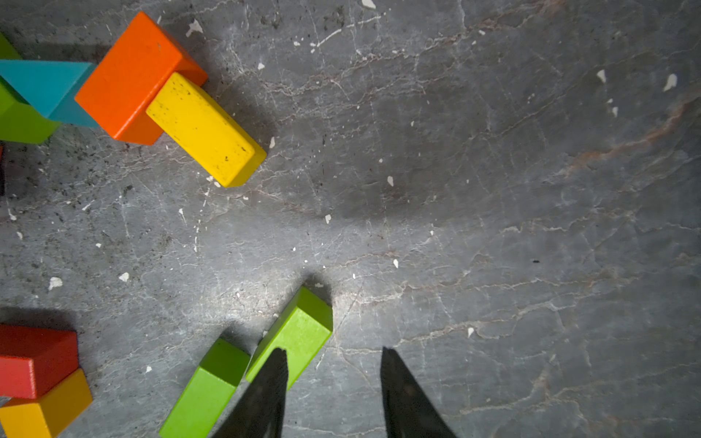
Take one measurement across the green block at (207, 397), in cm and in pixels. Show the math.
Real size ≈ 2.8 cm
Opposite edges: (187, 385), (224, 407)
Apparent size = √((224 − 187)² + (407 − 385)²) = 43 px
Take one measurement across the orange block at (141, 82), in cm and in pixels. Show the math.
Real size ≈ 6.0 cm
Opposite edges: (104, 128), (176, 41)
Apparent size = √((176 − 104)² + (128 − 41)²) = 113 px
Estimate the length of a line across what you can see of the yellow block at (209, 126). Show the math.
Real size ≈ 3.0 cm
Opposite edges: (187, 151), (224, 111)
Apparent size = √((224 − 187)² + (151 − 111)²) = 54 px
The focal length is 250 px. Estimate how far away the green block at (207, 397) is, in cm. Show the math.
Distance from the camera = focal length × real size / apparent size = 250 × 2.8 / 43 = 16.3 cm
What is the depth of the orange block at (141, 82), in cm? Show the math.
Distance from the camera = focal length × real size / apparent size = 250 × 6.0 / 113 = 13.3 cm
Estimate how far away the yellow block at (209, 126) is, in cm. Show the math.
Distance from the camera = focal length × real size / apparent size = 250 × 3.0 / 54 = 13.9 cm
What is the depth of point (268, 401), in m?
0.068
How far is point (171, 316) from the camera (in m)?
0.187
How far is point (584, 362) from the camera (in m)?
0.198
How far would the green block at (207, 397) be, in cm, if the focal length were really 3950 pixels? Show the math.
Distance from the camera = focal length × real size / apparent size = 3950 × 2.8 / 43 = 257.2 cm
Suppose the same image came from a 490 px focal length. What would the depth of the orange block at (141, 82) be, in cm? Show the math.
Distance from the camera = focal length × real size / apparent size = 490 × 6.0 / 113 = 26.0 cm
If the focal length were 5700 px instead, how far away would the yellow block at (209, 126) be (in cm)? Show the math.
Distance from the camera = focal length × real size / apparent size = 5700 × 3.0 / 54 = 316.7 cm
